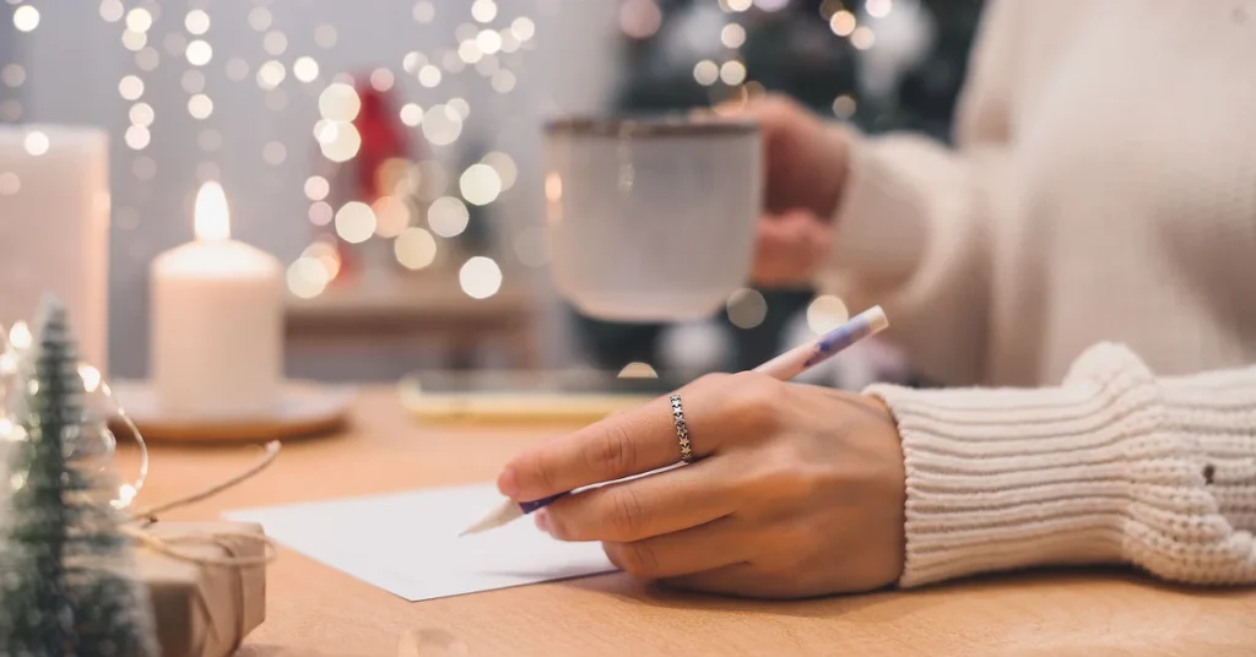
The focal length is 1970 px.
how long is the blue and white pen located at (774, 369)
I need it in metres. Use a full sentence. The longest measurement of the blue and white pen located at (774, 369) is around 0.174 metres.
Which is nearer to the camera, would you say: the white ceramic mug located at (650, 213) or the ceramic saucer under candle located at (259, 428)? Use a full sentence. Of the white ceramic mug located at (650, 213) and the ceramic saucer under candle located at (259, 428), the camera is closer to the white ceramic mug.
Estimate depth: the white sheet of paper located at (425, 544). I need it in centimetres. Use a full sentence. In camera coordinates, the white sheet of paper located at (425, 544) has a depth of 74.8 centimetres.
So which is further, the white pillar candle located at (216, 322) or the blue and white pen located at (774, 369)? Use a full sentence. Between the white pillar candle located at (216, 322) and the blue and white pen located at (774, 369), the object deeper in the scene is the white pillar candle.
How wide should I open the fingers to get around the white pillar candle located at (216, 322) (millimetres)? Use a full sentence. The white pillar candle located at (216, 322) is approximately 65 millimetres in width.
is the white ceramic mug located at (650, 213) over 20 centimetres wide no
